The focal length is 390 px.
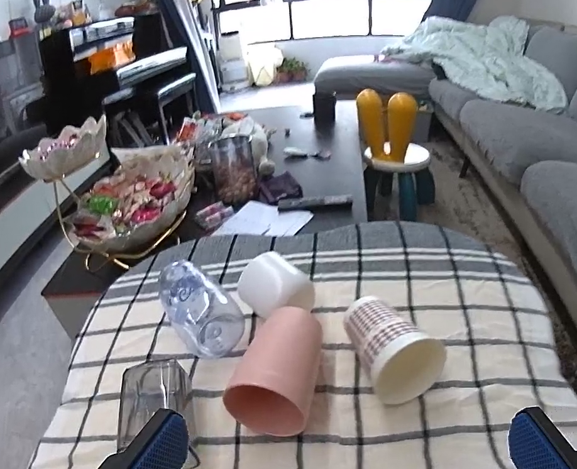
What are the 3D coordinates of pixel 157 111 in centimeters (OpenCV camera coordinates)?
(-94.0, -88.9, 255.3)

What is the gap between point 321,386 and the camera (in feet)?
1.144

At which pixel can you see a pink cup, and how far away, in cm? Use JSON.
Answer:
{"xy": [273, 372], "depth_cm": 28.9}

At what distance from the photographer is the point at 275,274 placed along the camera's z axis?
40.4cm

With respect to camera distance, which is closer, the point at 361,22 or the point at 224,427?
the point at 224,427

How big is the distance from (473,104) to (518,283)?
4.482ft

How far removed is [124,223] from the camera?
711 millimetres

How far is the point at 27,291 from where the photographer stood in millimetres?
1485

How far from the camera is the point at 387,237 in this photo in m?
0.538

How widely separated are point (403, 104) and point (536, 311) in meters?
0.990

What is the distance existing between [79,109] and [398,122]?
200.1 centimetres

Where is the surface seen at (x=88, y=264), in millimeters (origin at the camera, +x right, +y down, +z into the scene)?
(-441, 49, 771)

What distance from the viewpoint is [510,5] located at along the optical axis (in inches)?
97.57

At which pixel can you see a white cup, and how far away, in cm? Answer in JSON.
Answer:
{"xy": [277, 288], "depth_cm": 39.4}

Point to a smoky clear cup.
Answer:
(153,388)

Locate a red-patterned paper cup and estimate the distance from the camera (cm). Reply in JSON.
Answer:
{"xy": [394, 349], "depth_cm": 29.2}

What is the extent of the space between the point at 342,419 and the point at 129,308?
1.057ft

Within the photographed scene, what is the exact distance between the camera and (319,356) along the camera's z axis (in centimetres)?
33.8

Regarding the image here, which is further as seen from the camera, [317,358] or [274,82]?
[274,82]

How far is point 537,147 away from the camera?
106.0 cm

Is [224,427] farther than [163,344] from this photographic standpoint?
No

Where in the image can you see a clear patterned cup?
[200, 305]
